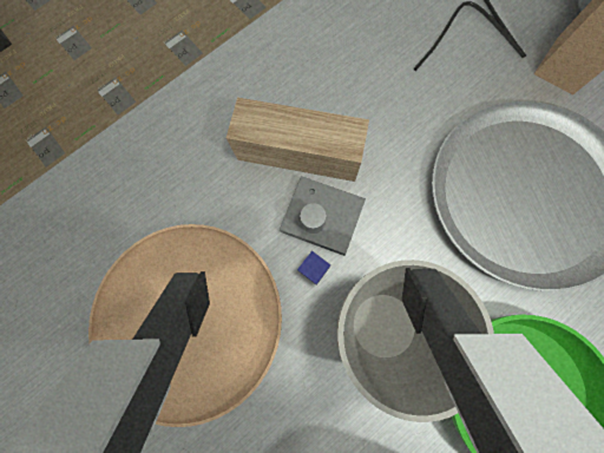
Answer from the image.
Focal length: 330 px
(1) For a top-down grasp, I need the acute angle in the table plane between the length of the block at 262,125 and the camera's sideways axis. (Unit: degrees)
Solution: 12 deg
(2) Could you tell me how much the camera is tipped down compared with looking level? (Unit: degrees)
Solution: 77 deg
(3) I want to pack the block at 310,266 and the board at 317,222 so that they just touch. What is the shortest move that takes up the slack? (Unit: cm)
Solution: 0.8 cm
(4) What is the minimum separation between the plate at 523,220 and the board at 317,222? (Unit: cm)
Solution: 6.1 cm
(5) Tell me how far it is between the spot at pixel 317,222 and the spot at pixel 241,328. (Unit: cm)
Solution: 11.7 cm
